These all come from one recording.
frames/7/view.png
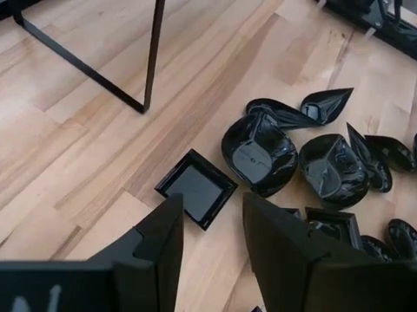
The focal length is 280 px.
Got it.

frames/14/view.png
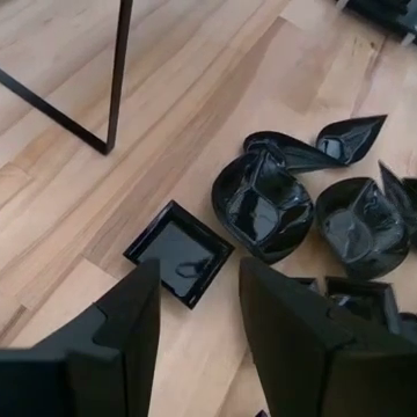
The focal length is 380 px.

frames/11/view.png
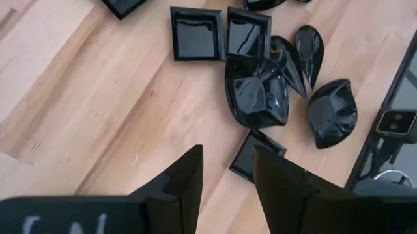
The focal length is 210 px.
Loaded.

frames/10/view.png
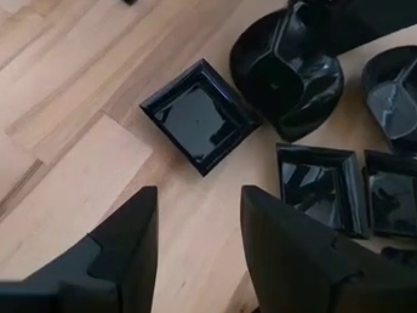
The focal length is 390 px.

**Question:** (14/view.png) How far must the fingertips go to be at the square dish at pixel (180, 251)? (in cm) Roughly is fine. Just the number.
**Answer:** 17

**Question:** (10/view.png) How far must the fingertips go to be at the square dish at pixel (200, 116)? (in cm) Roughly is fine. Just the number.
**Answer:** 17

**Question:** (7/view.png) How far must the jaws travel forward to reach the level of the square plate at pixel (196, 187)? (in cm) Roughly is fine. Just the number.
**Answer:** 16

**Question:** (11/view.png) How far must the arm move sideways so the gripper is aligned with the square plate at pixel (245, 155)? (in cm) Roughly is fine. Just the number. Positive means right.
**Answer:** 3

